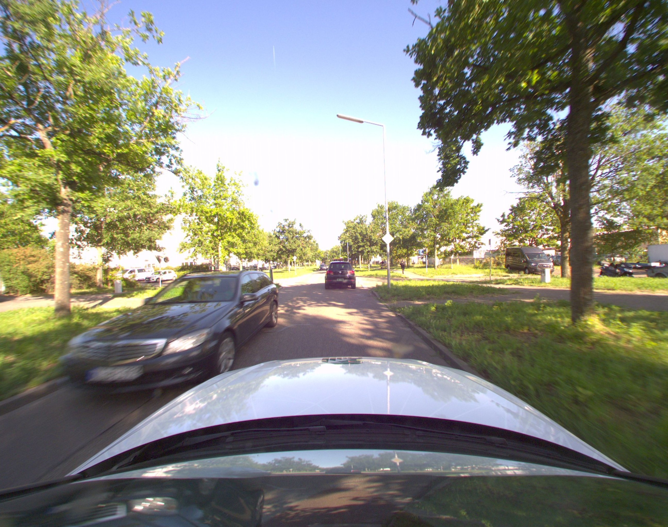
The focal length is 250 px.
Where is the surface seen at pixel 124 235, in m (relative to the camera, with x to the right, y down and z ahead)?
(-15.78, -1.92, 18.45)

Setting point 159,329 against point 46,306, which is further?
point 46,306

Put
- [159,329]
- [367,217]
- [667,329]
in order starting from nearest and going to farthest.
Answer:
[159,329], [667,329], [367,217]

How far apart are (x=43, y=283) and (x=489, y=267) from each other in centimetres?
3992

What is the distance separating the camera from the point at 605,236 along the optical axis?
97.5 feet

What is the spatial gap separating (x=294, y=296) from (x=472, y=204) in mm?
33511

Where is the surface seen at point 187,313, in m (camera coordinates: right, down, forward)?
(-2.10, 0.70, 3.48)

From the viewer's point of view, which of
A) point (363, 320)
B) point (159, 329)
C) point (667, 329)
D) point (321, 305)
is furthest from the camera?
point (321, 305)

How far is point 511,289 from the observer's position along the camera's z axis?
10.2 meters

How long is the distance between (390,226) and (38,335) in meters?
49.0

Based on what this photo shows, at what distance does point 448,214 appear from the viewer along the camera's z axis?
1163 inches

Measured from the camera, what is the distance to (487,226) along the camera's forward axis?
3581 centimetres

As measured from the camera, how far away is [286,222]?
41.3 metres

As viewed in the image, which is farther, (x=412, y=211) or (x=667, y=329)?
(x=412, y=211)

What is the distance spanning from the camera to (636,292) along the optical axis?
8.31 m

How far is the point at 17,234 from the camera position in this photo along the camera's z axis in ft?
63.4

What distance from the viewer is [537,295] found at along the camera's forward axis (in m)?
7.33

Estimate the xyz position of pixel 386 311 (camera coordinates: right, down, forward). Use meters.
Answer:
(1.49, 1.51, 7.74)

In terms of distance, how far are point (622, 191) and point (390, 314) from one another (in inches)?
423

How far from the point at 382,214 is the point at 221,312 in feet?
165

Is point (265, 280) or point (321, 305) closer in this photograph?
point (265, 280)

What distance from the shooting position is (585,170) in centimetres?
430

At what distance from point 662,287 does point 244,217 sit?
1961cm
